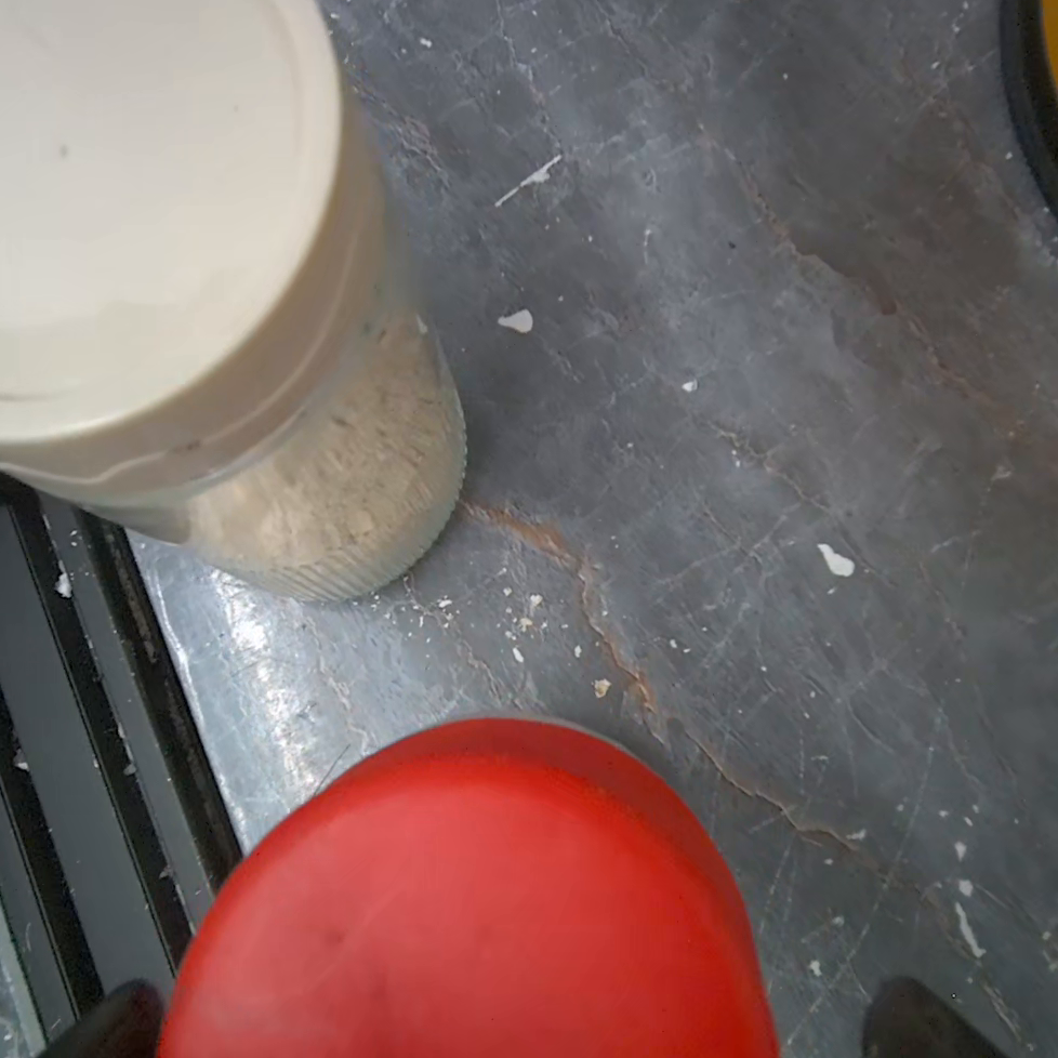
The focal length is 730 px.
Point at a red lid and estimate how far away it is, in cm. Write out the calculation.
Location: (470, 1057)
Opposite edges: (177, 986), (761, 986)
Apparent size = 761 - 177 = 584 px
Actual size ≈ 5.9 cm
Distance = focal length * actual size / apparent size = 730 * 5.9 / 584 = 7.4 cm
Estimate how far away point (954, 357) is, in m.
0.215
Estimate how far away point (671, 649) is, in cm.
20.8
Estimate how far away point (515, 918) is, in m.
0.071
